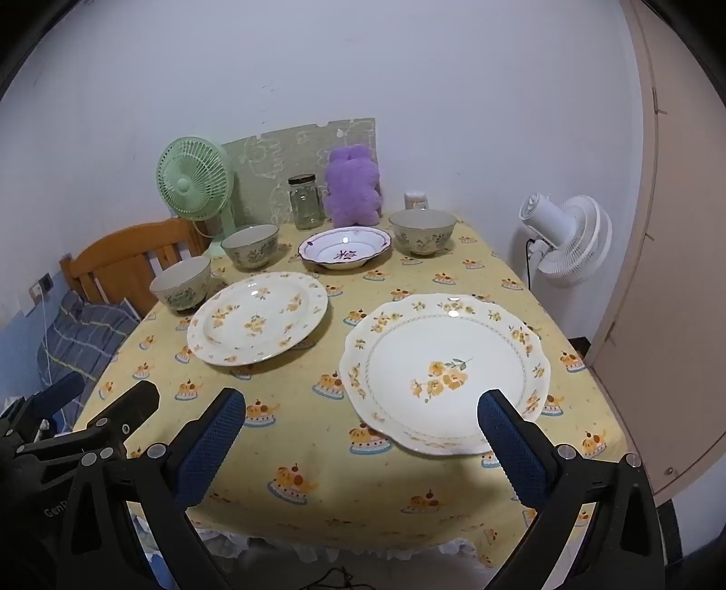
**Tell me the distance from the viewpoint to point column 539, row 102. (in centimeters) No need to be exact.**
approx. 54 centimeters

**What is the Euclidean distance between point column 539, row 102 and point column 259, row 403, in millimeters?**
approx. 1016 millimeters

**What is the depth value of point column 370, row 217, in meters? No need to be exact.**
approx. 0.66 meters

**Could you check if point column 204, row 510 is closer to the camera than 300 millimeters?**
yes

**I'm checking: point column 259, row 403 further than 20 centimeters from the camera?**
yes

